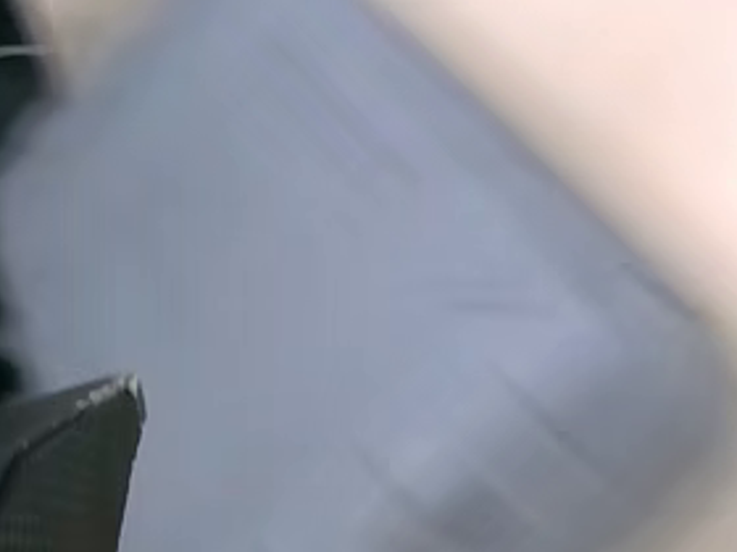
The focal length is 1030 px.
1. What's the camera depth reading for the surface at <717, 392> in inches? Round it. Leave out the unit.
7
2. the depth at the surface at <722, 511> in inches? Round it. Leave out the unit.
7
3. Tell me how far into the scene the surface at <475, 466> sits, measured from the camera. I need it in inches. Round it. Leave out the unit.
7
